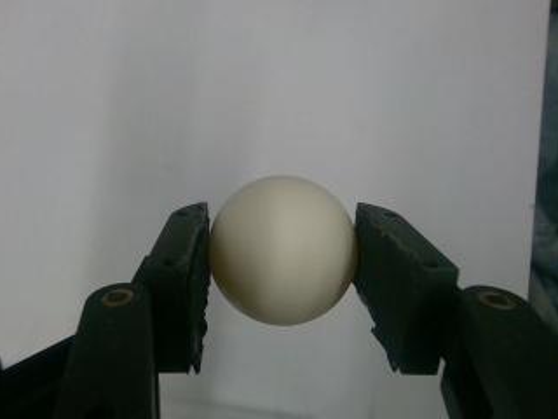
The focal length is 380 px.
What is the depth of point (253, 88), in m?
0.283
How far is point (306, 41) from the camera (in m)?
0.279
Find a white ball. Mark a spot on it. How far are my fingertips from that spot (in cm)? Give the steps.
Where the fingertips would meet: pixel (281, 234), depth ≈ 11.4 cm
White ball: pixel (283, 240), depth ≈ 8.0 cm
Ahead = object depth - fingertip depth = 8.0 - 11.4 = -3.4 cm
Right of the fingertips ≈ -0.2 cm
Down from the fingertips ≈ -0.1 cm
Straight-line distance = √(ahead² + right² + down²) = √((-3.4)² + (-0.2)² + (-0.1)²) = 3.4 cm
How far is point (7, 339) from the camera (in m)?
0.303
